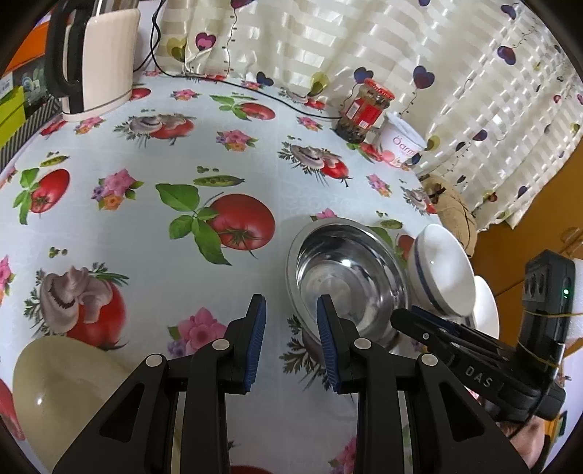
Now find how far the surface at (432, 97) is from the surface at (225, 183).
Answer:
about 52.3 centimeters
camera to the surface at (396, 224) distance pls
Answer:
about 31.4 centimeters
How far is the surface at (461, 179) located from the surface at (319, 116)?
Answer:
about 68.2 centimeters
